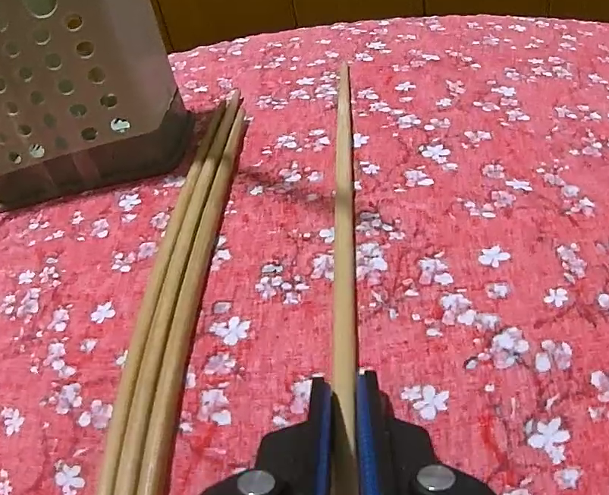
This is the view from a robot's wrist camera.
Prompt: By how much does the camera's distance to the spot at pixel <352, 178> exceed its distance to the spot at pixel <540, 213> (cm)? Just the number.
Response: 3

Prompt: Depth to the spot at pixel <575, 353>, please. Measure in cm. Just the number.
Response: 12

Prompt: distance from camera to the spot at pixel <48, 231> (cm)? Just the number.
Response: 21

Prompt: Depth comparison between the spot at pixel <525, 288> and the spot at pixel <400, 9>: which is farther?
Response: spot at pixel <400, 9>

Prompt: What depth does the camera see the spot at pixel <371, 316> at (cm)? Just the number.
Response: 15

Prompt: Work out how far the spot at pixel <352, 178> is from the spot at pixel <400, 9>. Measure in cm. Just the number.
Response: 126

